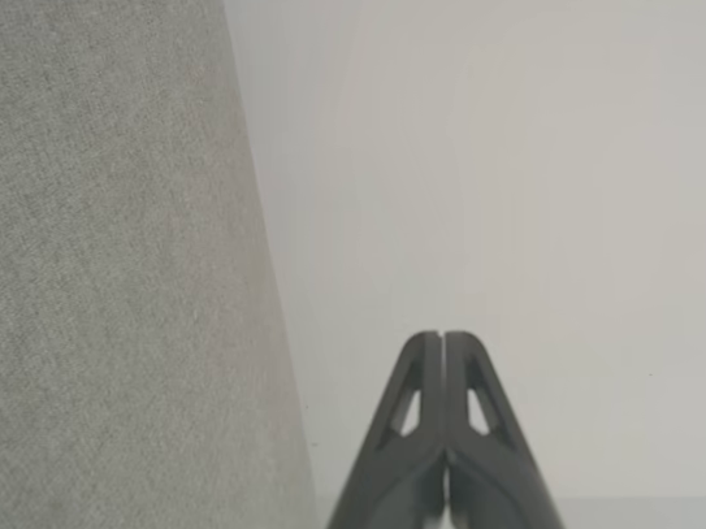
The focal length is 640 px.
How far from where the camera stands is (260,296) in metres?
0.40

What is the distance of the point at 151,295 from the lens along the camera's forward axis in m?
0.28

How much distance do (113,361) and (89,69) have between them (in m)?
0.11

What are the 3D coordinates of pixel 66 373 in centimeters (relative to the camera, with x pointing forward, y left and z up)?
(22.9, 9.4, -3.6)

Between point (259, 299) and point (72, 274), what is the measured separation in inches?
6.95

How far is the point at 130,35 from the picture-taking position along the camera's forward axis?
26.5cm

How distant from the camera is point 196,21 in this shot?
1.090 feet

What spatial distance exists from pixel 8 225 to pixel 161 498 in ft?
0.47

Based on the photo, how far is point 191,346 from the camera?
313 millimetres

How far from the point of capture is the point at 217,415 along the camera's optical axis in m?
0.34

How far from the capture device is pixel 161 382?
0.941 ft

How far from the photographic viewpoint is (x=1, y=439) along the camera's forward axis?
20.2cm

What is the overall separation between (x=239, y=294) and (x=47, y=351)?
0.16 metres

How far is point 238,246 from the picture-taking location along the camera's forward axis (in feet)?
1.21

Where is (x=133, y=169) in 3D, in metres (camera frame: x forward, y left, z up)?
(0.265, 0.085, 0.037)

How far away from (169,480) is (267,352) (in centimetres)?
13.2

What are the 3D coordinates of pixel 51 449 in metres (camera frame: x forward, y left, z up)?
(0.222, 0.096, -0.059)

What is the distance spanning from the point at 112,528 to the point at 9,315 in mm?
98
